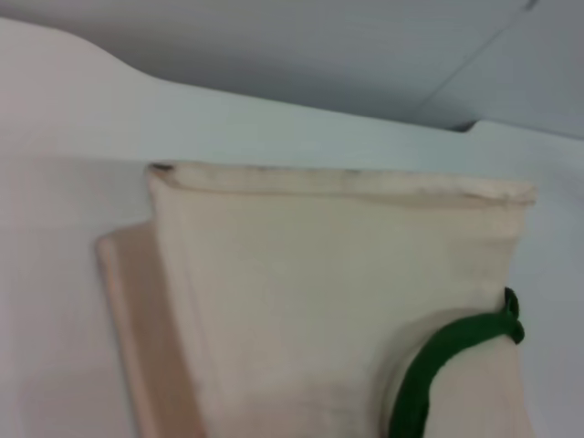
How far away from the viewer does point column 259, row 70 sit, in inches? 15.2 in
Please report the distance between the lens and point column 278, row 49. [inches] 14.8 in
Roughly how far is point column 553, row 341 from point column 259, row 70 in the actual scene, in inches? 11.5 in
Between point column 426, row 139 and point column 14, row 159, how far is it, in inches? 12.7 in
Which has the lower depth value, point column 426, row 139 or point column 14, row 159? point column 14, row 159
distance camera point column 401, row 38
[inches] 15.9 in
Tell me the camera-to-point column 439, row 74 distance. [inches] 18.0 in
